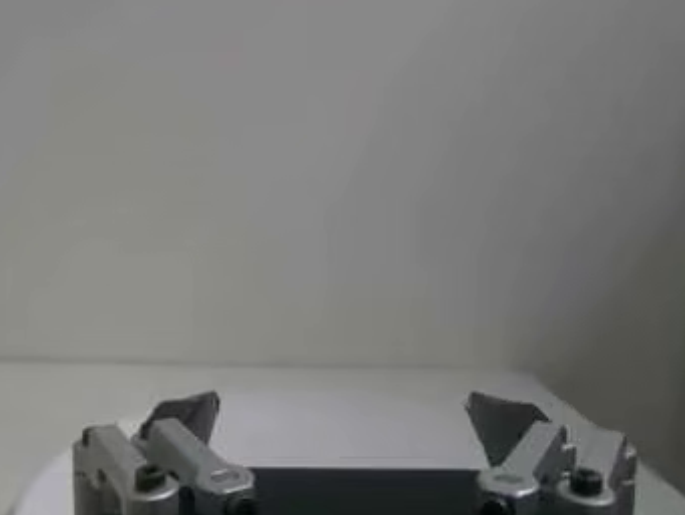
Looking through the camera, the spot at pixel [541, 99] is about 0.671m away.
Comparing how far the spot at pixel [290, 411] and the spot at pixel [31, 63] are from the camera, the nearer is the spot at pixel [290, 411].
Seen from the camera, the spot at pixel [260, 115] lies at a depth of 0.638m.
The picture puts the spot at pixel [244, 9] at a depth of 0.623m.
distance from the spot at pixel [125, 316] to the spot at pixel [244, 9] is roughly 0.317m
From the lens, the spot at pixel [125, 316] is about 0.648m away.
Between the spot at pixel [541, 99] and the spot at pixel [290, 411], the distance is 0.401m.
